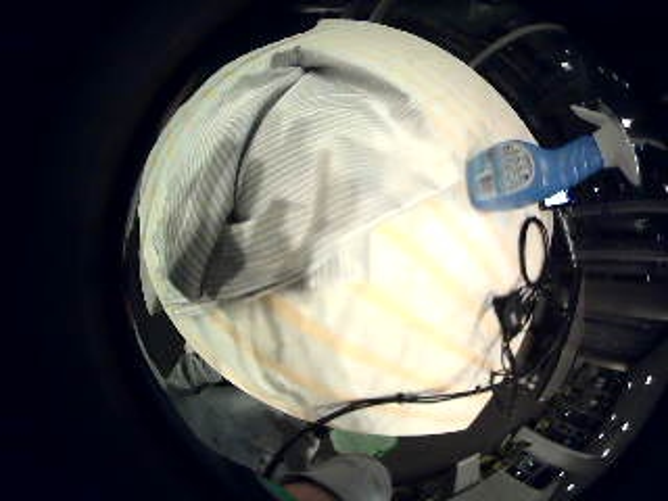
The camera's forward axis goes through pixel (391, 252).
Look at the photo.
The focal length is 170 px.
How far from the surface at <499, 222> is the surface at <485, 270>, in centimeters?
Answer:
Looks like 9.1 cm.
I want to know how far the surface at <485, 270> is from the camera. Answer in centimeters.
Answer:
I'd estimate 23.0 cm.
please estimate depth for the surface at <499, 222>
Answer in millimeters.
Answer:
Approximately 250 mm.
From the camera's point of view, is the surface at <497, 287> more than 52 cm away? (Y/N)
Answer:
N.
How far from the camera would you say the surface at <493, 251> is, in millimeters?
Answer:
239 mm.
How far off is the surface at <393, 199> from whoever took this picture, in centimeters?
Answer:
That's 17.1 cm.
